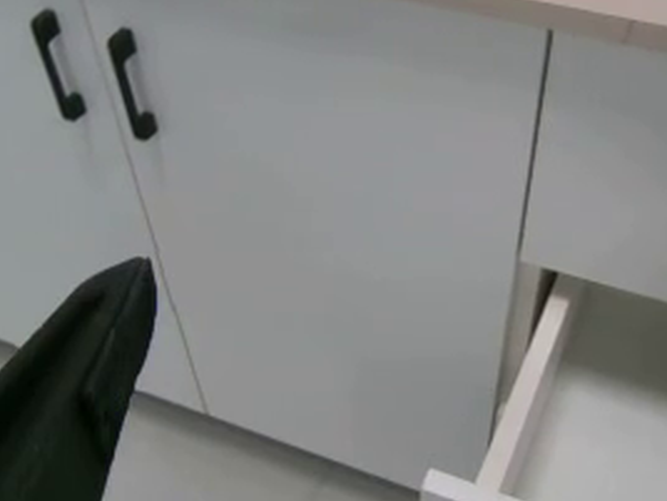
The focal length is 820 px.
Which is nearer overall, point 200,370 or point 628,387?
point 628,387

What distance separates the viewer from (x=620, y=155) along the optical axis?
0.569 m

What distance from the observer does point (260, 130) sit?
0.706 metres

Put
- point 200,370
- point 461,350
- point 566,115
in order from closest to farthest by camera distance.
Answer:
point 566,115 → point 461,350 → point 200,370

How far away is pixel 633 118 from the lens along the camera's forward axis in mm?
547

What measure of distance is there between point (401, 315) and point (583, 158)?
260mm

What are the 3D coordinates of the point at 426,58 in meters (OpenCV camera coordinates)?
(0.069, -0.135, 0.590)

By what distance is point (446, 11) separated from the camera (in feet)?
1.833

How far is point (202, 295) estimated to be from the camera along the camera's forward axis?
89.9cm

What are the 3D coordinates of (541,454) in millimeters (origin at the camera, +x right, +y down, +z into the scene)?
(195, 191, 728)

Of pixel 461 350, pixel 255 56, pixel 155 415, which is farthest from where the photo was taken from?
pixel 155 415

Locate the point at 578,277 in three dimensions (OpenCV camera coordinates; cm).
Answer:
(21.7, 2.5, 69.7)

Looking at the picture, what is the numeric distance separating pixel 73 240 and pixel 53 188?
72 mm

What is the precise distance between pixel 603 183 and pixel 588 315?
28.4 centimetres

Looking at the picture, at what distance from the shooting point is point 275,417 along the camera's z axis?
0.999m

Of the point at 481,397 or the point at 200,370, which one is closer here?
the point at 481,397

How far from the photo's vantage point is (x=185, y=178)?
788 millimetres

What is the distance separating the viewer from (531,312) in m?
0.709

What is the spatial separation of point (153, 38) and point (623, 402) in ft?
1.766

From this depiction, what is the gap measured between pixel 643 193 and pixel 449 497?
0.855 feet

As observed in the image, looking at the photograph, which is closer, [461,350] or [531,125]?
[531,125]

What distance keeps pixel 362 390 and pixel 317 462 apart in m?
0.269

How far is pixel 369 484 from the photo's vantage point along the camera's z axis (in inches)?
42.39
